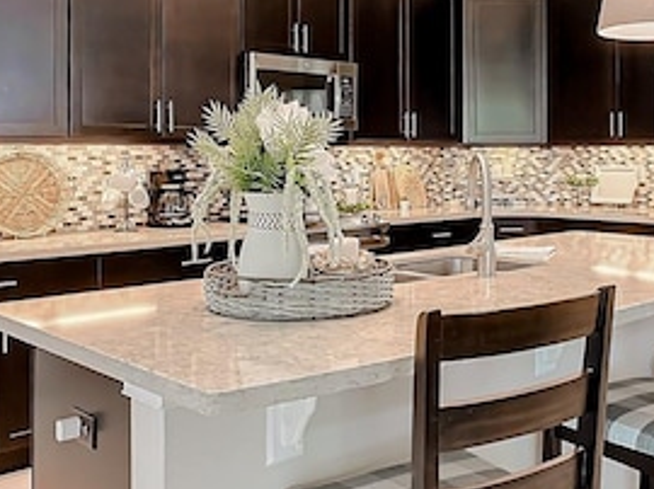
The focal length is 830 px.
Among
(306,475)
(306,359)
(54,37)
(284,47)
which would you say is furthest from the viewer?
(284,47)

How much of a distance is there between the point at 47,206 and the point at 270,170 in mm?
2561

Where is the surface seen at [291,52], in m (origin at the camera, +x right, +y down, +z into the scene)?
(-0.19, -1.10, 4.71)

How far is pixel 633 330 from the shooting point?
2.79m

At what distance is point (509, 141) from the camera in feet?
18.9

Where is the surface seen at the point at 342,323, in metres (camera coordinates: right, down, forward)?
(0.04, 0.17, 1.94)

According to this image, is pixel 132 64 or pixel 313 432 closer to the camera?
pixel 313 432

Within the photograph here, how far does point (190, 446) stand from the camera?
1.72m

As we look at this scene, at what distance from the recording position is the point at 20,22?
3803 millimetres

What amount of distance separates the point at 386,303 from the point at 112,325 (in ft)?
2.07

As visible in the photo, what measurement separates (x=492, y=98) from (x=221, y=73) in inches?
85.0

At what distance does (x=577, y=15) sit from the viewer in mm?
5457

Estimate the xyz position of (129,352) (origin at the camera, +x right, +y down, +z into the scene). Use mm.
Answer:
(-366, 197, 1681)

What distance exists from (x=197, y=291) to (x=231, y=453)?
673mm

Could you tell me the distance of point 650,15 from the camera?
2652 mm

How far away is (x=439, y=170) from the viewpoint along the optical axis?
6100 millimetres

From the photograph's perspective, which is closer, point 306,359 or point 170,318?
point 306,359

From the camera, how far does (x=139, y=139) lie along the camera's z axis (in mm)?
4221

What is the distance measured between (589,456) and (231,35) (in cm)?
338

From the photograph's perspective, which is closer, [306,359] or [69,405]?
[306,359]

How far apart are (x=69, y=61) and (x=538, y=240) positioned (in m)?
2.30

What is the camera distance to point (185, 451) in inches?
67.2

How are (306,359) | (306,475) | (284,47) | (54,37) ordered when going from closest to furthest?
(306,359)
(306,475)
(54,37)
(284,47)
